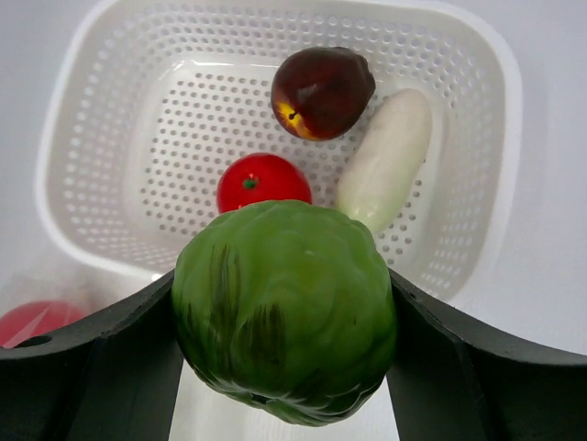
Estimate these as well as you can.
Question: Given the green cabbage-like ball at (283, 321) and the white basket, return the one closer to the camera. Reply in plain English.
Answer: I'd say the green cabbage-like ball.

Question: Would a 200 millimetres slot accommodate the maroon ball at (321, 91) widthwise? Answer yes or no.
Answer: Yes.

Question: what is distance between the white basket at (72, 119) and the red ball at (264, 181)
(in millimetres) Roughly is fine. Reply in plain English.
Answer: Around 180 millimetres, point to point.

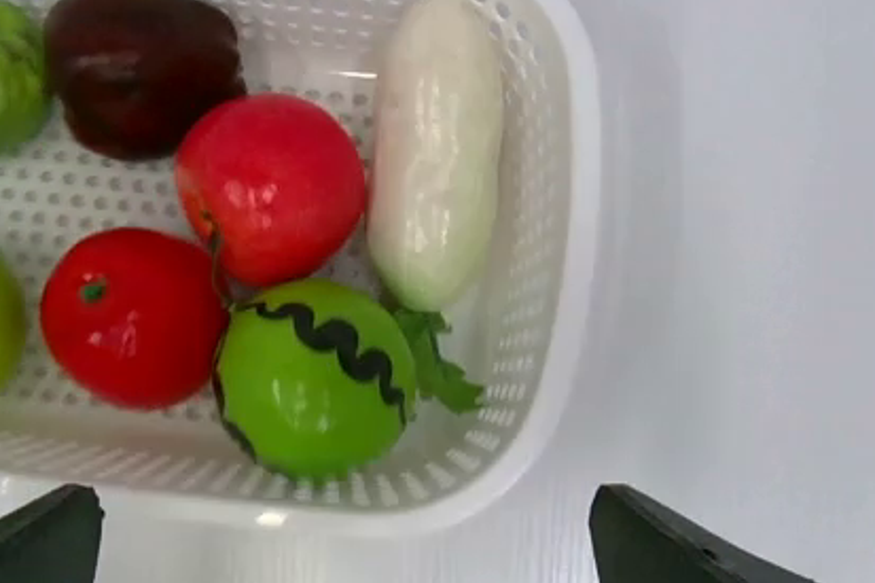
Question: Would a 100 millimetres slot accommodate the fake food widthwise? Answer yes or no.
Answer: Yes.

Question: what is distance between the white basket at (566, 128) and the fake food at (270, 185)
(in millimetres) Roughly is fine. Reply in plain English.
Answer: Around 118 millimetres, point to point.

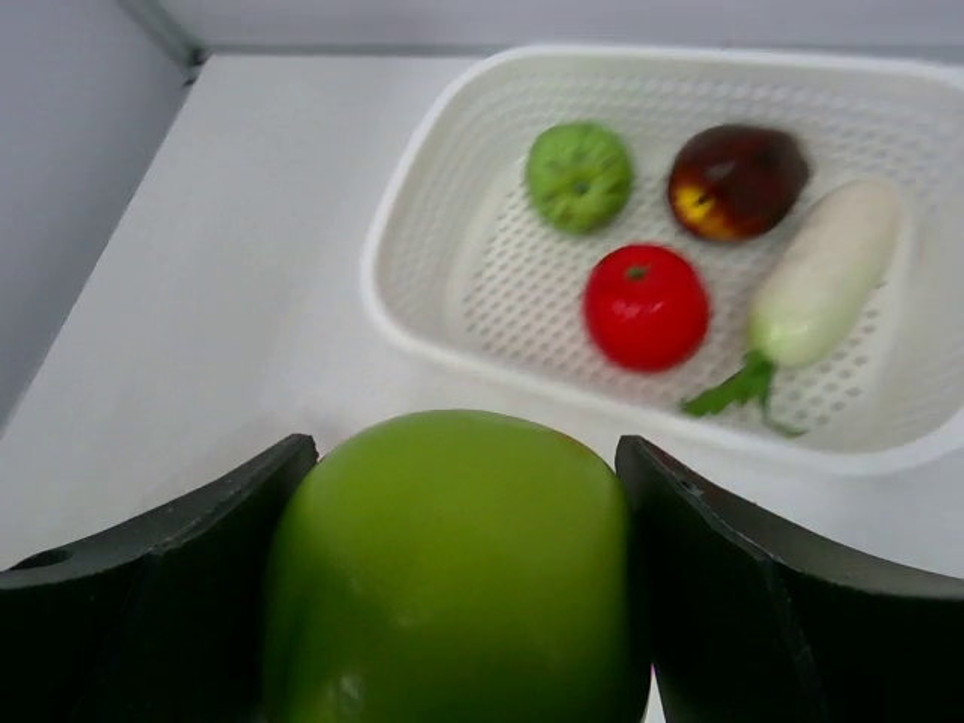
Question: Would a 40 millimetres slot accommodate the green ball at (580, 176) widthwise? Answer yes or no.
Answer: No.

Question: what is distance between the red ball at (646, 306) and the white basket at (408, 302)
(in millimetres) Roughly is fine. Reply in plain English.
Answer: Around 164 millimetres, point to point.

